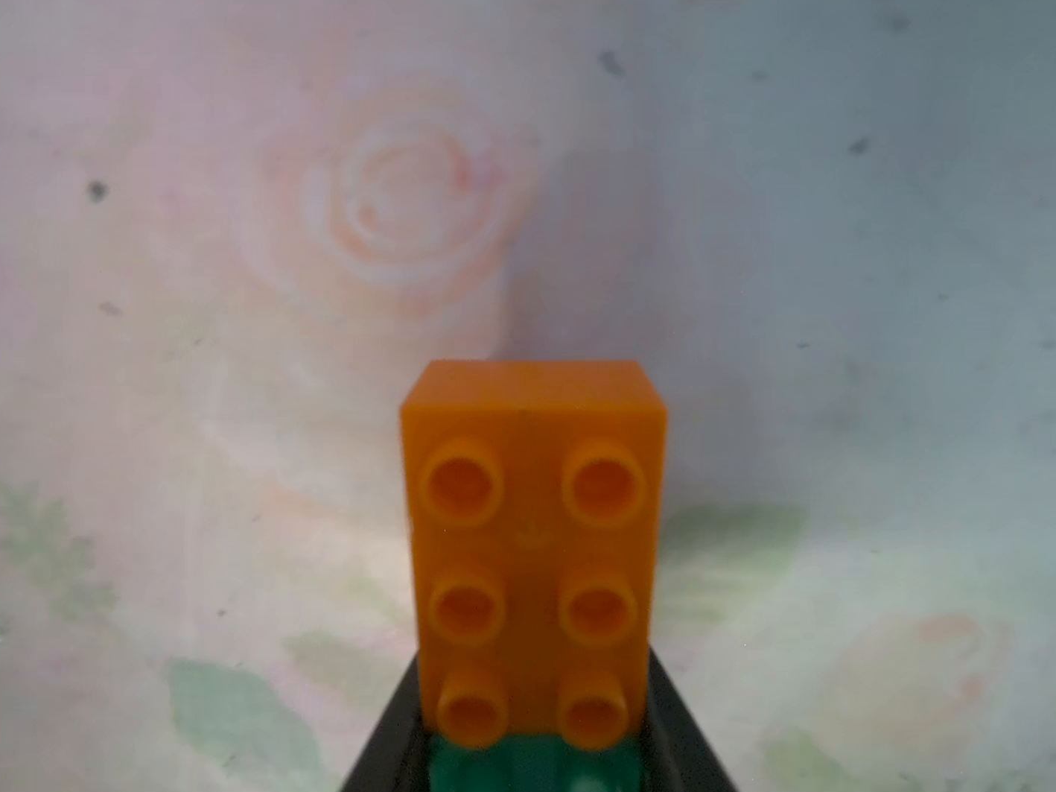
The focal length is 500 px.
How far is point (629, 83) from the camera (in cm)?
8.5
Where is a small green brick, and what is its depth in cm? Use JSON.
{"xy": [531, 767], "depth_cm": 7.3}
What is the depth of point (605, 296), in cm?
9.5
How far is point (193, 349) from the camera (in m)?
0.100
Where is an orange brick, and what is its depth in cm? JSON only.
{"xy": [531, 441], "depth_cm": 6.3}
